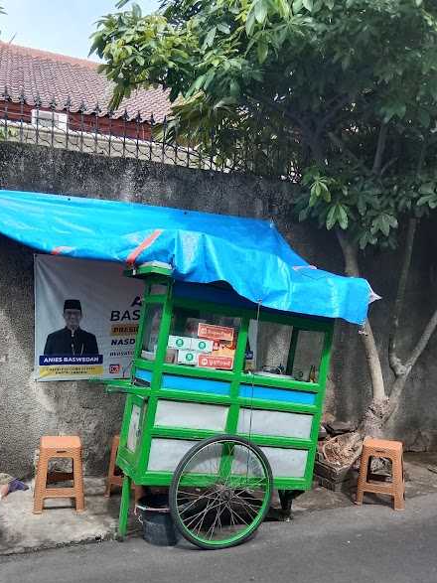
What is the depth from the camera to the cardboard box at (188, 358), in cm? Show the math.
Opposite edges: (176, 356), (198, 359)
Real size parallel to the image plane ≈ 16.1 cm
Size in the image = √((198 − 176)² + (359 − 356)²) = 22 px
Focal length ≈ 570 px
Distance = focal length × real size ÷ size in the image = 570 × 16.1 ÷ 22 = 417.1 cm
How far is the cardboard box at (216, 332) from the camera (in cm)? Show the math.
Opposite edges: (197, 330), (234, 336)
Real size parallel to the image plane ≈ 28.8 cm
Size in the image = √((234 − 197)² + (336 − 330)²) = 37 px
Distance = focal length × real size ÷ size in the image = 570 × 28.8 ÷ 37 = 443.7 cm
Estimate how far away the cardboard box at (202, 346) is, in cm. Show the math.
Opposite edges: (191, 344), (213, 347)
Real size parallel to the image plane ≈ 16.6 cm
Size in the image = √((213 − 191)² + (347 − 344)²) = 22 px
Distance = focal length × real size ÷ size in the image = 570 × 16.6 ÷ 22 = 430.1 cm
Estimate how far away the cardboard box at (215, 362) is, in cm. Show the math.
Opposite edges: (197, 360), (233, 364)
Real size parallel to the image plane ≈ 27.3 cm
Size in the image = √((233 − 197)² + (364 − 360)²) = 36 px
Distance = focal length × real size ÷ size in the image = 570 × 27.3 ÷ 36 = 432.2 cm
